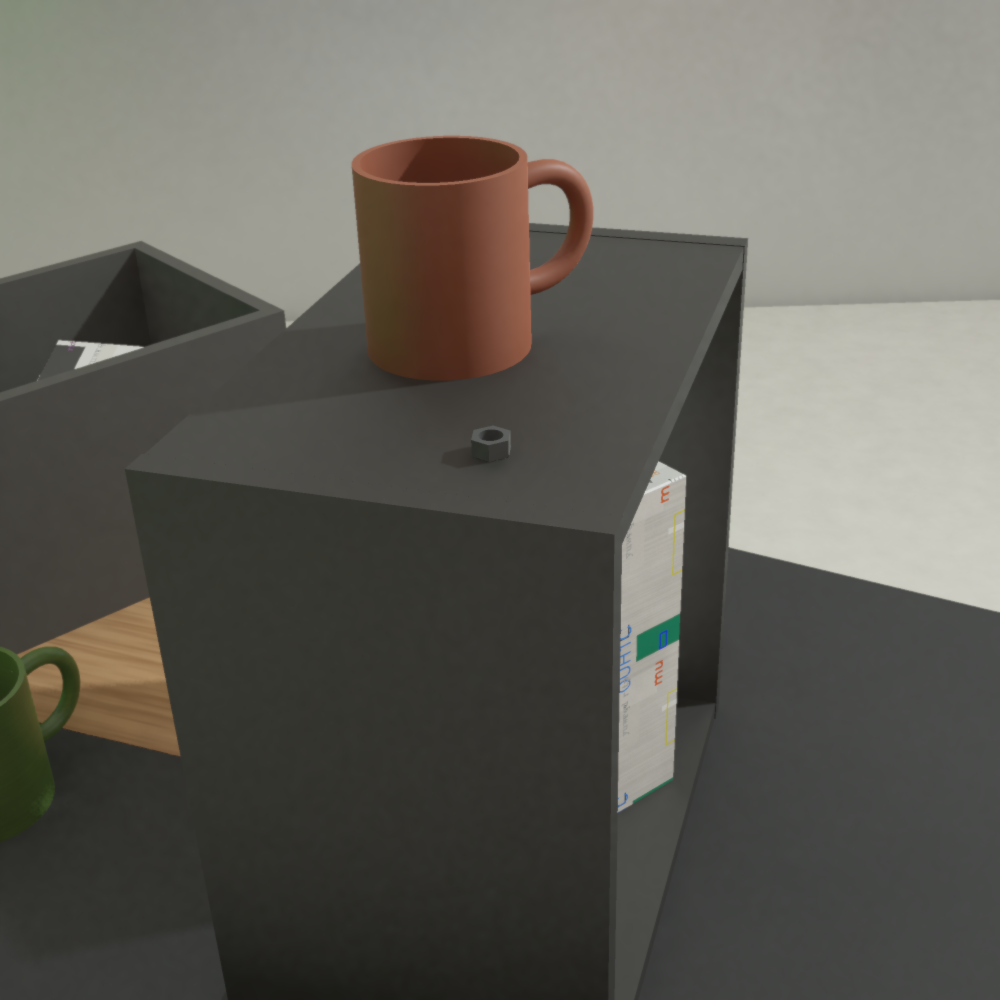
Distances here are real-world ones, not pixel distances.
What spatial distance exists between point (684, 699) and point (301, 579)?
37.2cm

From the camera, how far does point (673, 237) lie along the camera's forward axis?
0.653 metres

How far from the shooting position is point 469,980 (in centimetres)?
54.3

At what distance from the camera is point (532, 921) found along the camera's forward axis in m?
0.515

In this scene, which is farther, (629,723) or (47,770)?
(47,770)

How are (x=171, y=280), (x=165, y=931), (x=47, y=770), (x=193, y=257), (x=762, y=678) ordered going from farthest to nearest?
1. (x=193, y=257)
2. (x=171, y=280)
3. (x=762, y=678)
4. (x=47, y=770)
5. (x=165, y=931)

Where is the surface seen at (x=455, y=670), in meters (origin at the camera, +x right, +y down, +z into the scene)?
(-0.015, 0.059, 0.464)

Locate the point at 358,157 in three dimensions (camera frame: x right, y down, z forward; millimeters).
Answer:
(-54, -131, 516)

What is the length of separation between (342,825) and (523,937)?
0.270ft

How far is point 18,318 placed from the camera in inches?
38.46

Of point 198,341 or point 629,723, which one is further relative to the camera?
point 198,341

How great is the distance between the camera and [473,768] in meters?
0.485

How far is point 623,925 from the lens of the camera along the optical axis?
637 millimetres

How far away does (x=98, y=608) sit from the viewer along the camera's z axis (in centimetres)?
88.7

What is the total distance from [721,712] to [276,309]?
39.2cm

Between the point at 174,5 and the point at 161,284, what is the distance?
2637 millimetres

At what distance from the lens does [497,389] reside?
512mm
